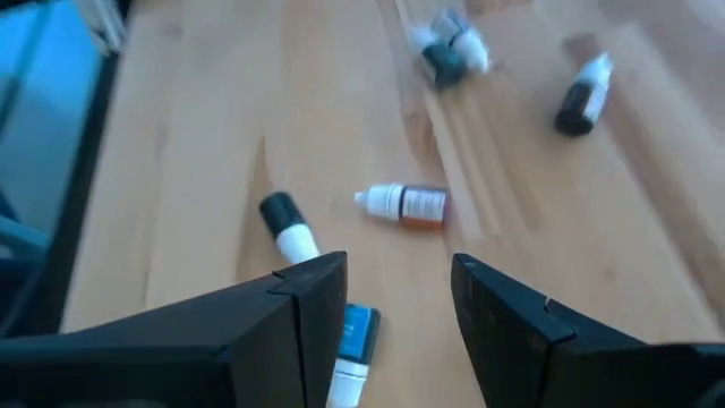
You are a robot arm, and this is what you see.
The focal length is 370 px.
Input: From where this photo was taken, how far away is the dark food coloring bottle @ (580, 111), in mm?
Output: 184mm
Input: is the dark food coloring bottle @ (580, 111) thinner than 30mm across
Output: yep
